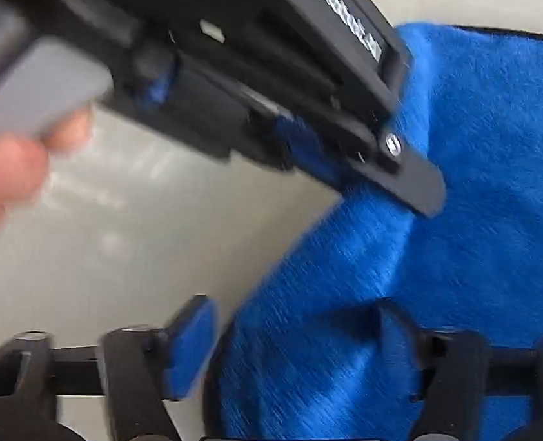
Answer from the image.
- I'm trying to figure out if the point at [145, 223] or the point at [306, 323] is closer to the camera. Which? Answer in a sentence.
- Comparing how far the point at [145, 223] and the point at [306, 323] are from the camera, the nearer is the point at [306, 323].
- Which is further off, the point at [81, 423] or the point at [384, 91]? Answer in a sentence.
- Given the point at [81, 423] and the point at [384, 91], the farther one from the lens is the point at [81, 423].
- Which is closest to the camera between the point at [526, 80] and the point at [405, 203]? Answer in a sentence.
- The nearer to the camera, of the point at [526, 80] and the point at [405, 203], is the point at [405, 203].
